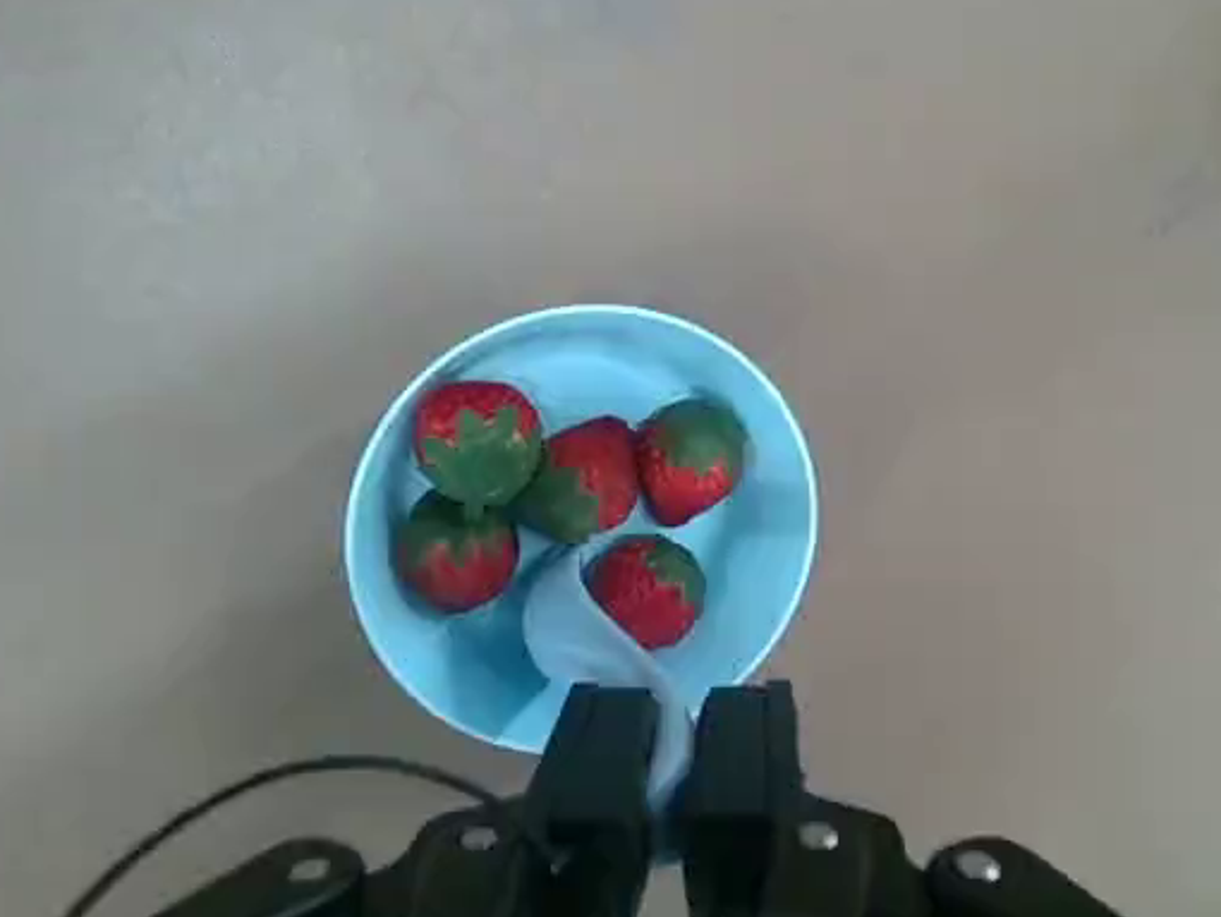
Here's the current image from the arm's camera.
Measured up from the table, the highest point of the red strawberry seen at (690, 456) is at 4 centimetres.
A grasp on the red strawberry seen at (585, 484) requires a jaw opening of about 3 centimetres.
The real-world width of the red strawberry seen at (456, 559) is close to 3 centimetres.
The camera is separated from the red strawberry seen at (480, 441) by 23 centimetres.
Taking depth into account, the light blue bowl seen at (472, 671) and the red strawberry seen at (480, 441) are 7 centimetres apart.
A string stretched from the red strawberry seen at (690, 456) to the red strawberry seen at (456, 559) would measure 7 centimetres.
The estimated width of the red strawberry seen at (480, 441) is 3 centimetres.
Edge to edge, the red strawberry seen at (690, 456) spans 3 centimetres.
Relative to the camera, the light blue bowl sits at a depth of 25 centimetres.
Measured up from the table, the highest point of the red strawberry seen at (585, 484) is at 4 centimetres.
